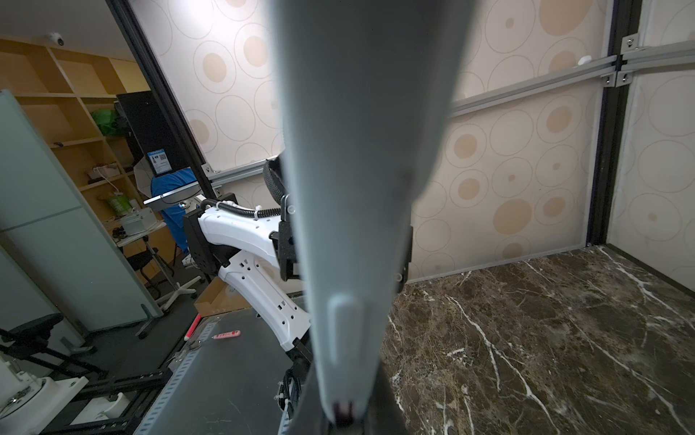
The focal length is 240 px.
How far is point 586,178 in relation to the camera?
0.651 metres

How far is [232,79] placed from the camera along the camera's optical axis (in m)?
0.592

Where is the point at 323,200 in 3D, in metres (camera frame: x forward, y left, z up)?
(0.040, 0.004, 0.002)

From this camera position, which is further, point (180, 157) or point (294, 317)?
point (180, 157)

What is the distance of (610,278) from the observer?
0.557 meters

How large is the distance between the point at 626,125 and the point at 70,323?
3.696m

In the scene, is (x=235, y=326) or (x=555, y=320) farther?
(x=235, y=326)

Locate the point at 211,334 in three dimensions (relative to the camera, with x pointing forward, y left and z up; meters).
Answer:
(0.758, 0.427, -0.349)

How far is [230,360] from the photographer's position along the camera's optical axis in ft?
2.135

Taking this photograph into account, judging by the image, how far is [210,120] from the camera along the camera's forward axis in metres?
0.628

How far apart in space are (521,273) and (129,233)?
2870 mm

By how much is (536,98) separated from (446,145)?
0.733 feet

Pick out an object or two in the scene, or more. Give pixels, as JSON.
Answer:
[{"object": "phone case", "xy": [357, 150]}]

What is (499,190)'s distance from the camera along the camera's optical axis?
673 millimetres

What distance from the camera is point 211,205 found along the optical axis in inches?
16.44

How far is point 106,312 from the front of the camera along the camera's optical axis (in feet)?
7.293

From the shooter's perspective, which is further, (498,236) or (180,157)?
(180,157)

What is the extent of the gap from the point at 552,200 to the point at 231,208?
0.814m
